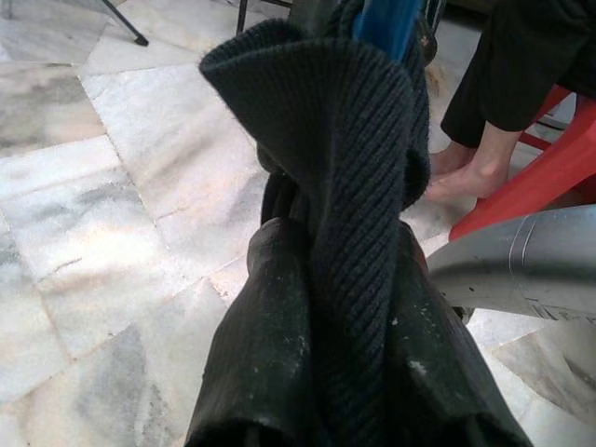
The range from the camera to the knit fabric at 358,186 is 2 in.
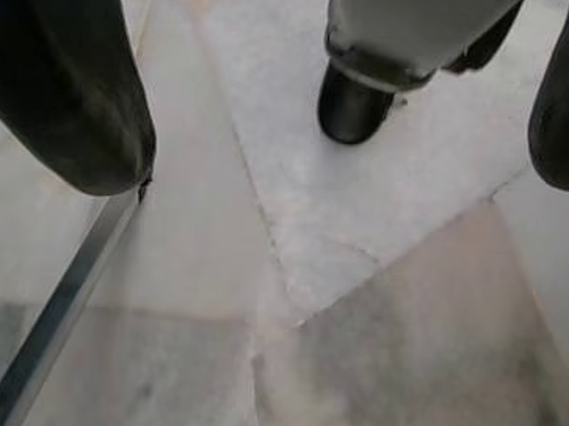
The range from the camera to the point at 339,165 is 24 in.
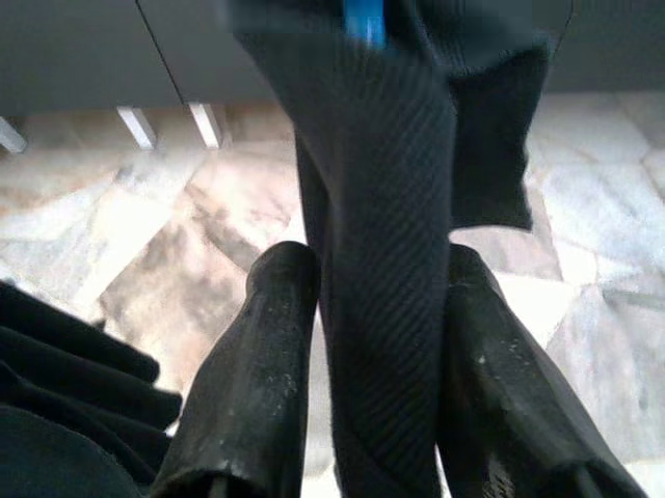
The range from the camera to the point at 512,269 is 34 in.
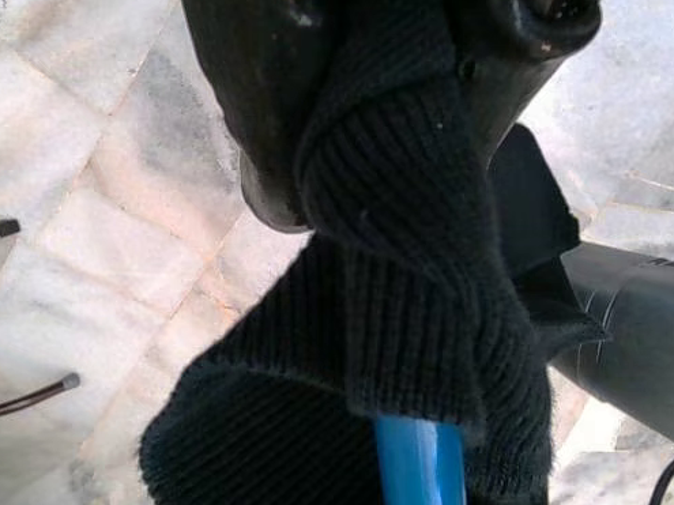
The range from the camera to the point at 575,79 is 31 in.
